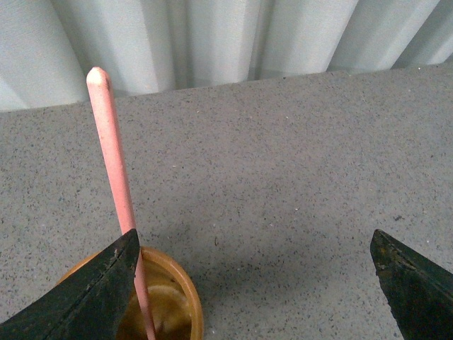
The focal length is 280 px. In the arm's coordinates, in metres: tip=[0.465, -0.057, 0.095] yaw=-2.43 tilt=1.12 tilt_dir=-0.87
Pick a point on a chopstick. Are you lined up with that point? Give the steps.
Chopstick: at (112, 156)
Going straight down, the gripper lands at: (228, 311)
Offset right in the picture ≈ -0.053 m
Offset up in the picture ≈ 0.029 m
Picture right, in the arm's axes = (cos(yaw), sin(yaw)) = (cos(-2.43), sin(-2.43)) = (-0.757, -0.653)
Picture up, in the arm's axes = (-sin(yaw), cos(yaw)) = (0.653, -0.757)
Move = offset right × picture right + offset up × picture up = -0.053 × (-0.757, -0.653) + 0.029 × (0.653, -0.757) = (0.059, 0.013) m
Target = tip + move = (0.465, -0.057) + (0.059, 0.013) = (0.524, -0.044) m
Length of the move = √(0.059² + 0.013²) = 0.060 m
Lined up (within 0.02 m)? 0.060 ≥ 0.02, so no
